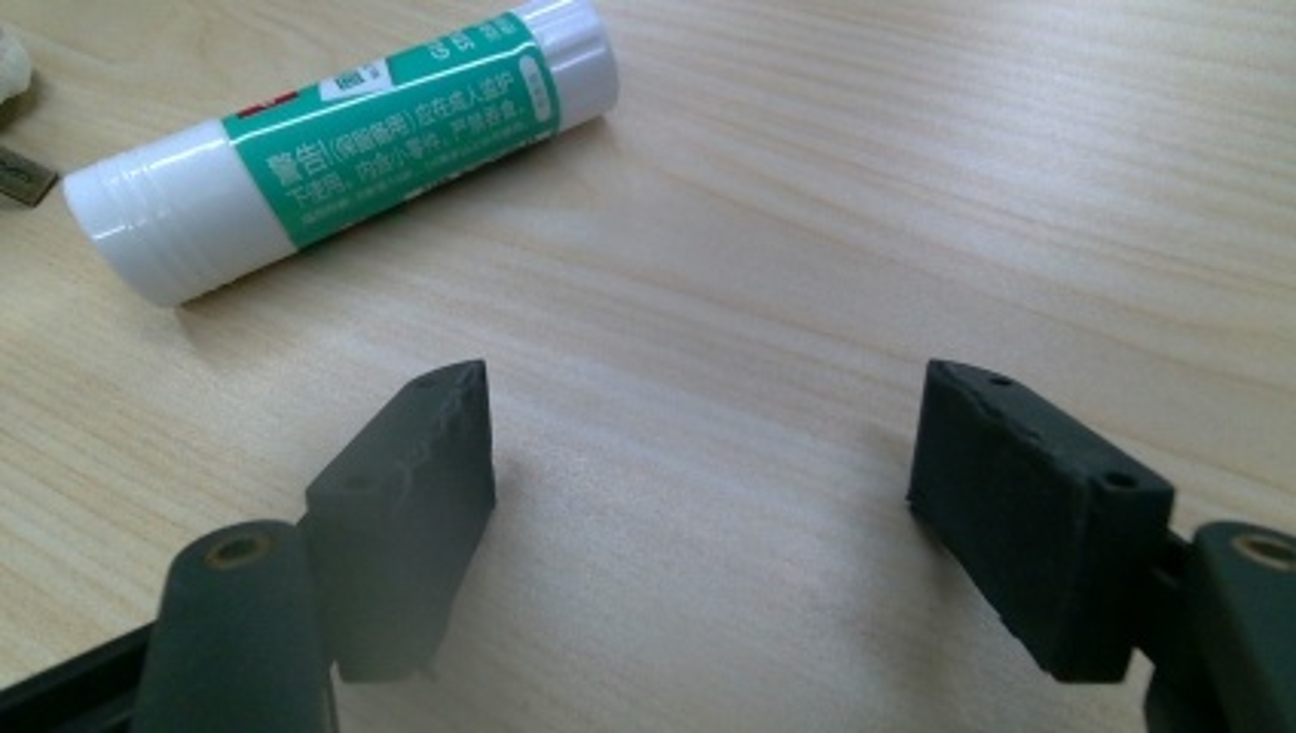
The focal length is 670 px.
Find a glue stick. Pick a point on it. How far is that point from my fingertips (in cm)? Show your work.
Where the fingertips would meet: at (699, 417), depth ≈ 11.2 cm
Glue stick: at (203, 206), depth ≈ 11.1 cm
Ahead = object depth − fingertip depth = 11.1 − 11.2 = -0.1 cm
Right of the fingertips ≈ -8.4 cm
Down from the fingertips ≈ -3.6 cm
Distance = √(ahead² + right² + down²) = √((-0.1)² + (-8.4)² + (-3.6)²) = 9.1 cm
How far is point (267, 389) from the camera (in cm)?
11.8
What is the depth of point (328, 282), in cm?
12.9
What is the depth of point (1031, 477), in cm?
7.1
